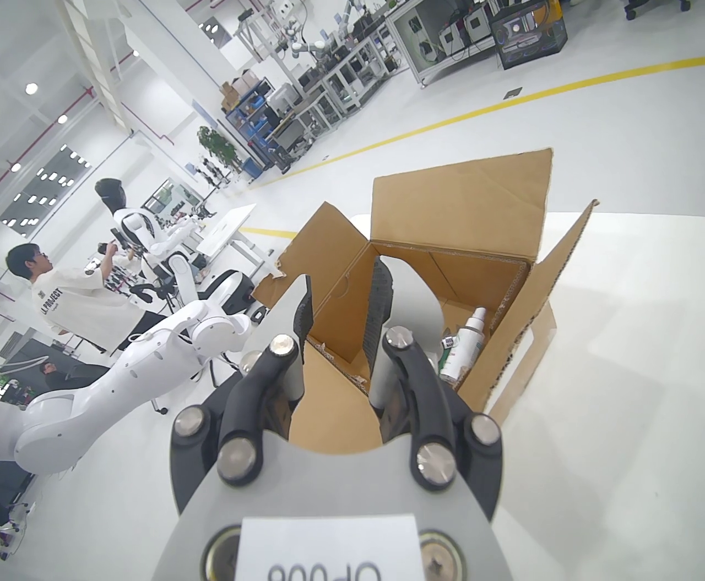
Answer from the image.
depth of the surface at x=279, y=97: 538 cm
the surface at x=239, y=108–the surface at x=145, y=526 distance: 702 cm
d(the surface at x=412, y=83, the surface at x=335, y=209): 440 cm
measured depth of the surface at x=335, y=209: 50 cm
